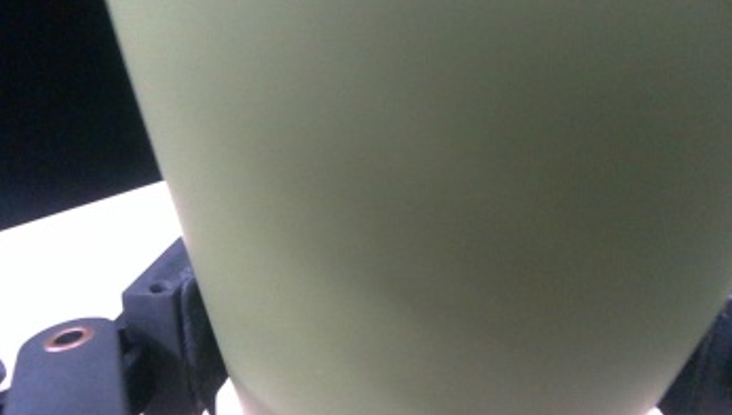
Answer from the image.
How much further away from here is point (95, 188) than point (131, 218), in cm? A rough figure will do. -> 25 centimeters
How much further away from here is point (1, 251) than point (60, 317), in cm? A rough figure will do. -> 6 centimeters
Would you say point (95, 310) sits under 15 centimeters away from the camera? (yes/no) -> no
